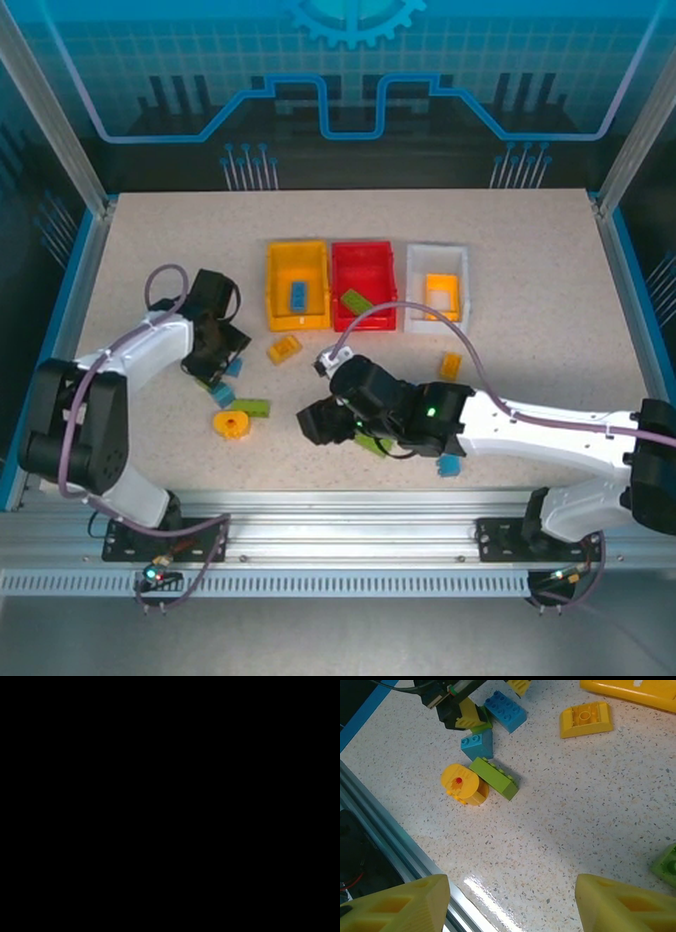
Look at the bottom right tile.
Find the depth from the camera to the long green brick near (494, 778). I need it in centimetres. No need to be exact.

~25 centimetres

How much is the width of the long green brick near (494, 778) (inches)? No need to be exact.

~1 inch

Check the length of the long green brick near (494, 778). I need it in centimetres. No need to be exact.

~7 centimetres

